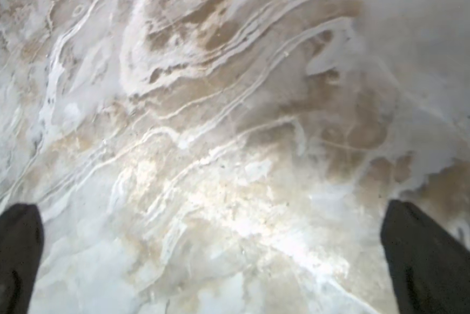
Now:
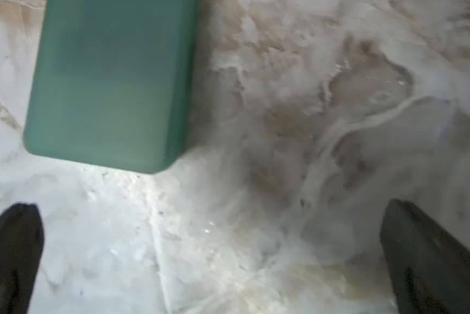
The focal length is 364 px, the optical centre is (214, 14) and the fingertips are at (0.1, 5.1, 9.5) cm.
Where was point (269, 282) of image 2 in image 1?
[40, 161]
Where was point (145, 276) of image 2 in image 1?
out of view
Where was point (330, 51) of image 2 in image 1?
out of view
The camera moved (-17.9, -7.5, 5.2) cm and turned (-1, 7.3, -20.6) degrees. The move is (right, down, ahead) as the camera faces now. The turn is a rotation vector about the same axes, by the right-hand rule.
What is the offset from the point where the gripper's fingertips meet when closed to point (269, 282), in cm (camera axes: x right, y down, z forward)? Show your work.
Same point in image 1: (40, 161)
Lens distortion: small
With the camera's turn undone = (40, 161) rotated by (1, -7.3, 20.6) degrees = (-63, 81)
Shift in x = -63 - 269 = -332 px
Pixels from centre = -63 - 214 = -277 px
Depth = (focal length · move right - pixels from centre · move ahead) / shift = (364 · (-17.9) - (-277) · 5.2) / (-332) = (-6515.6 - (-1440.4)) / (-332) = -5075.2 / (-332) = 15.3 cm
Right of the camera ≈ 2.3 cm
Down from the camera ≈ 10.5 cm
Offset = (right, down, depth) - fingertips = (2.3, 10.5, 15.3) - (0.1, 5.1, 9.5) = (2.2, 5.4, 5.8) cm
If I closed now, would that point be between the fingertips? no
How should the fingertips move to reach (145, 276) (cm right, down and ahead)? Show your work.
Same point in image 1: out of view, so can't triangulate
Estimated depth ≈ 16.5 cm
Right of the camera ≈ -3.1 cm
Down from the camera ≈ 11.1 cm
Offset = (right, down, depth) - fingertips = (-3.1, 11.1, 16.5) - (0.1, 5.1, 9.5) = (-3.2, 6.0, 7.0) cm
If I closed now, would that point be between the fingertips? no
